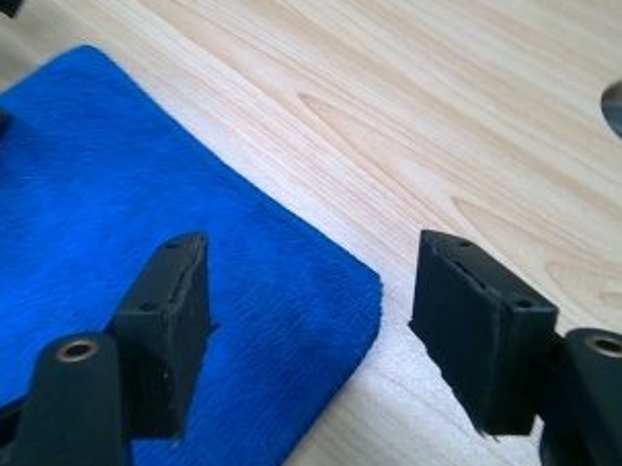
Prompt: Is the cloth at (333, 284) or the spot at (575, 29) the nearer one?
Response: the cloth at (333, 284)

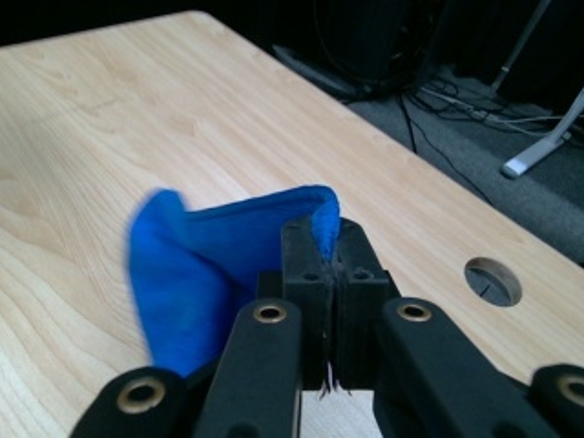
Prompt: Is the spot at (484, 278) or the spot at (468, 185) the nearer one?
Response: the spot at (484, 278)

